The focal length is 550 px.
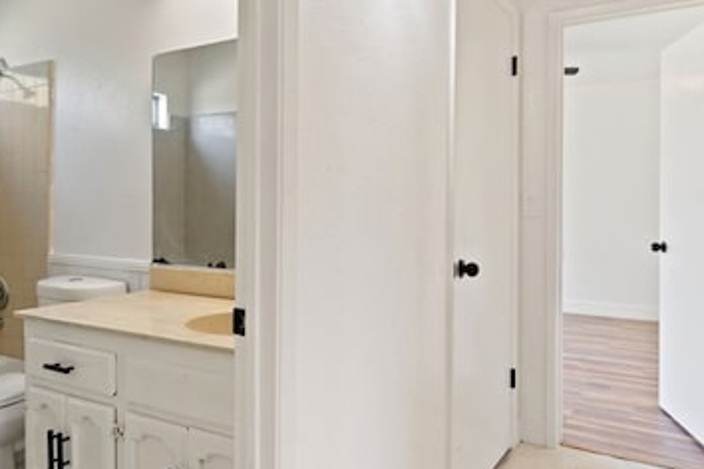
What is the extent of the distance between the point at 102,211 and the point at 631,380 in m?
3.29

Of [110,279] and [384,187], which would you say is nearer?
[384,187]

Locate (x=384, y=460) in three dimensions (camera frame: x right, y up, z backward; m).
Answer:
(0.10, -0.64, -1.63)

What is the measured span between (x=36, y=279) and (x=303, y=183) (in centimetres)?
240

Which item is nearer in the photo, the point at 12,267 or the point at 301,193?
the point at 301,193

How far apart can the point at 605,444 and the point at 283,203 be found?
7.47ft

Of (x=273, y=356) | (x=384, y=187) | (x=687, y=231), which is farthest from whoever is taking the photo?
(x=687, y=231)

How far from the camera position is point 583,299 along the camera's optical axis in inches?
220

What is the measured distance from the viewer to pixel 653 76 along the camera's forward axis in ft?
16.4

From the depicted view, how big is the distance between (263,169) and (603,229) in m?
5.09

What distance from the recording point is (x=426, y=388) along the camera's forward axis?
1854mm

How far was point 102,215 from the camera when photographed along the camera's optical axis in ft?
9.02

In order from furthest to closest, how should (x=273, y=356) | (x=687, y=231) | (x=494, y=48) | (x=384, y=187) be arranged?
(x=687, y=231) > (x=494, y=48) > (x=384, y=187) > (x=273, y=356)

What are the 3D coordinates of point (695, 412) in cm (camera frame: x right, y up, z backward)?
(168, -86, -265)

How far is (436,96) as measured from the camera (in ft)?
6.00

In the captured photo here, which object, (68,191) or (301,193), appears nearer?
(301,193)

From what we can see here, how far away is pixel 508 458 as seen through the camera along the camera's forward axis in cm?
257

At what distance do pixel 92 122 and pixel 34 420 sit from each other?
143cm

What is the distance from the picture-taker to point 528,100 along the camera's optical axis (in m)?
2.61

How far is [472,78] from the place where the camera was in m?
2.11

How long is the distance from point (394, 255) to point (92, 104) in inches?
75.6

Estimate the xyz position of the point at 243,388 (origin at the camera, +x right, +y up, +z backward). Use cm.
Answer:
(-23, -33, -125)

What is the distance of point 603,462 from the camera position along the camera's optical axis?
249 cm
